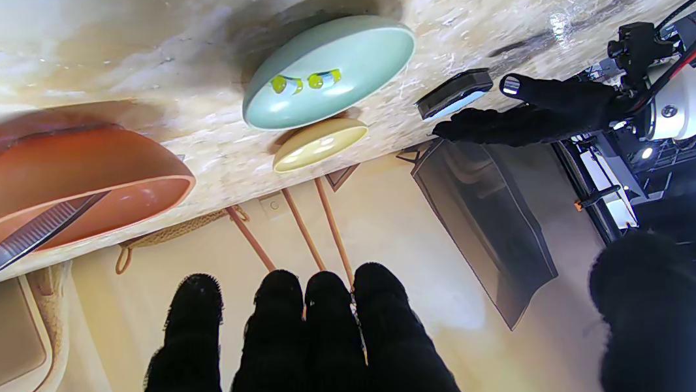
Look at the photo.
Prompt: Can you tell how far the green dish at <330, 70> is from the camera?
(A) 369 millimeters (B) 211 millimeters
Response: B

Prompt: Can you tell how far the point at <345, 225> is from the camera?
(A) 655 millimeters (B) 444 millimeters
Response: A

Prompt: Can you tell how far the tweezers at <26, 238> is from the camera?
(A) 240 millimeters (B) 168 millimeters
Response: B

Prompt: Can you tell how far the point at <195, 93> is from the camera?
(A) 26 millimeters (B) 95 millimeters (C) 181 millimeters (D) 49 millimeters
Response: C

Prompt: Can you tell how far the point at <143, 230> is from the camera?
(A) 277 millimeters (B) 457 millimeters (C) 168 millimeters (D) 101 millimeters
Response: B

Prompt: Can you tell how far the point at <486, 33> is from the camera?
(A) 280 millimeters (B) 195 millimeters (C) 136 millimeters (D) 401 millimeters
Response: A

